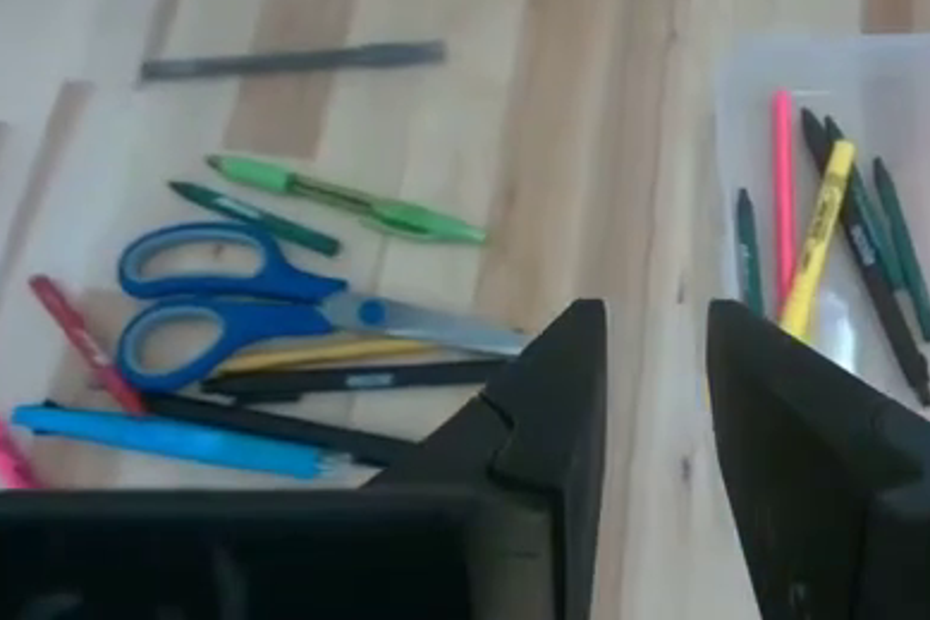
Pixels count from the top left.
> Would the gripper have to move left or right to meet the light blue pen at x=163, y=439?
Left
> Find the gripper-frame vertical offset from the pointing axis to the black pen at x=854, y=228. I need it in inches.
3.2 inches down
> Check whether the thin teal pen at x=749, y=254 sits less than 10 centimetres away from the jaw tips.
Nope
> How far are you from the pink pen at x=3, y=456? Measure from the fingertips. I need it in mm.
341 millimetres
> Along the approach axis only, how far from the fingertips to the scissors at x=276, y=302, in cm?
20.8 centimetres
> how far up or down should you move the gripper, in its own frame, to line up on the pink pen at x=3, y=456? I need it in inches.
6.2 inches down
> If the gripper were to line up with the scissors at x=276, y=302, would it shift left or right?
Left
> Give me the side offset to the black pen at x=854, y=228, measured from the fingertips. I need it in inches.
4.4 inches right
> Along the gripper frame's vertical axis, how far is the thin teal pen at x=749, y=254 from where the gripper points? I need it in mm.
92 millimetres down
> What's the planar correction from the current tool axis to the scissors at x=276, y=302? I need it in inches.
5.8 inches left, then 4.3 inches down
